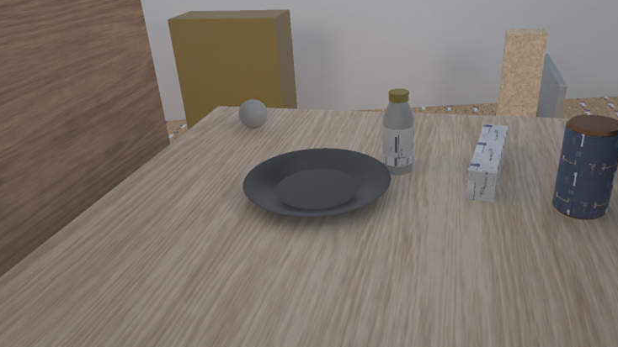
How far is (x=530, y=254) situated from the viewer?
1.905ft

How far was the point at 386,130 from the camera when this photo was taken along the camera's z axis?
2.497ft

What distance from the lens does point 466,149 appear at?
852 mm

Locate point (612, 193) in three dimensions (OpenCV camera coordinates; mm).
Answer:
(423, 28, 691)

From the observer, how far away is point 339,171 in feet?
2.616

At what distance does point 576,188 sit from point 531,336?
23.8cm

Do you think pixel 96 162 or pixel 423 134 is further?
pixel 96 162

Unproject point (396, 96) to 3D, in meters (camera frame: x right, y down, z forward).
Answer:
(0.128, -0.114, 0.735)

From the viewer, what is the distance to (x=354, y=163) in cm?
80.3

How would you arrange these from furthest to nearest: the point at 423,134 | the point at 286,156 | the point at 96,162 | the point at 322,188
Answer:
the point at 96,162 > the point at 423,134 > the point at 286,156 > the point at 322,188

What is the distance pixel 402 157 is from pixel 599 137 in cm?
27.2

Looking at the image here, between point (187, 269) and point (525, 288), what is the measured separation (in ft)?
1.253

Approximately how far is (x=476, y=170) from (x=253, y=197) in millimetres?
309

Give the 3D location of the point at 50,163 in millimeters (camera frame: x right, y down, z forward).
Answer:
(-444, -17, 877)

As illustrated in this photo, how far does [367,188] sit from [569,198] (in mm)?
266

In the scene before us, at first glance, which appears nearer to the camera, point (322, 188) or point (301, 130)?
point (322, 188)

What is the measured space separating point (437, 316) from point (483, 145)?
0.337 meters

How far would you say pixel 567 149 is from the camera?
617 millimetres

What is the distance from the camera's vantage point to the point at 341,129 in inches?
38.07

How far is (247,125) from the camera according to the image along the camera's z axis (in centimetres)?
98.2

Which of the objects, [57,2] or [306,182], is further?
[57,2]

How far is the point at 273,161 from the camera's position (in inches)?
32.07

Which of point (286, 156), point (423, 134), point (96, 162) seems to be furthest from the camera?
point (96, 162)
